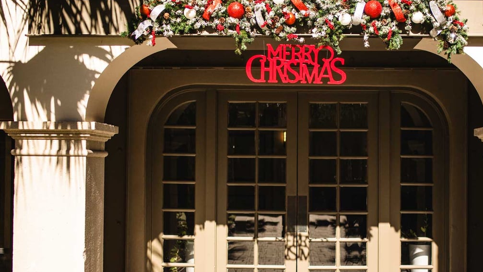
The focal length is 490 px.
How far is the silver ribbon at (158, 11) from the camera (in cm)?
469.9
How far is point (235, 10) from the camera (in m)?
4.70
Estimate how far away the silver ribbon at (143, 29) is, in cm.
471.5
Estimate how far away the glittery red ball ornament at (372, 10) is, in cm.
466.0
